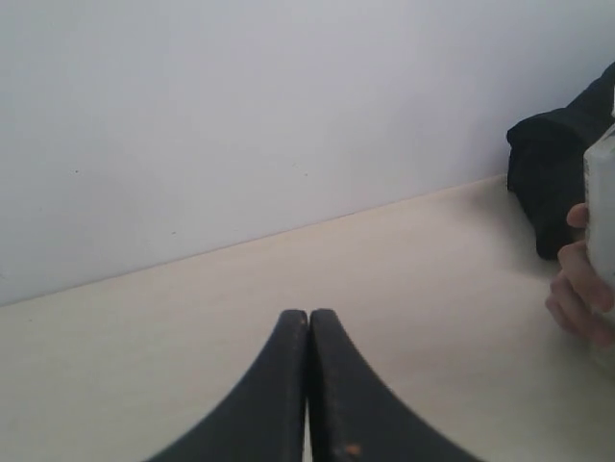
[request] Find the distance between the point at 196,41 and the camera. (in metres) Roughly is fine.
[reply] 0.60 metres
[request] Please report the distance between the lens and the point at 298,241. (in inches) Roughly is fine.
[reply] 27 inches
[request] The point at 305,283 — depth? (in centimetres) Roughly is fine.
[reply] 58 centimetres
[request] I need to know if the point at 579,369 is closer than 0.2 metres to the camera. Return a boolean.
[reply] False
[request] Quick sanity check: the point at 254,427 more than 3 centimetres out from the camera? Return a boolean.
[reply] True
